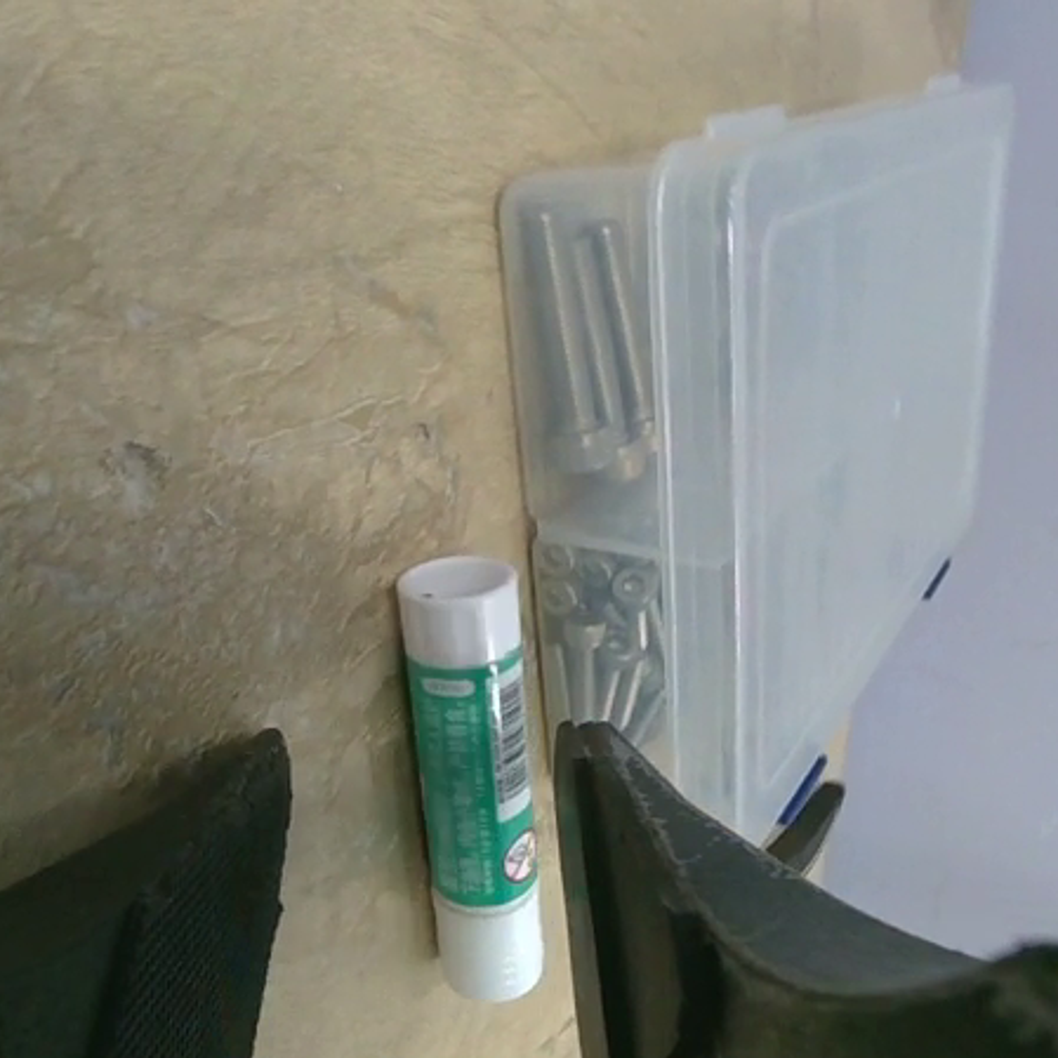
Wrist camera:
Width across the glue stick, please. Roughly is fine. Reply in plain English.
=> Approximately 2 centimeters.
Tell me the distance between the glue stick at pixel [458, 590] and the small white cap at pixel [493, 943]. Roughly is fine. Reply in plain English.
=> 7 centimeters or so.
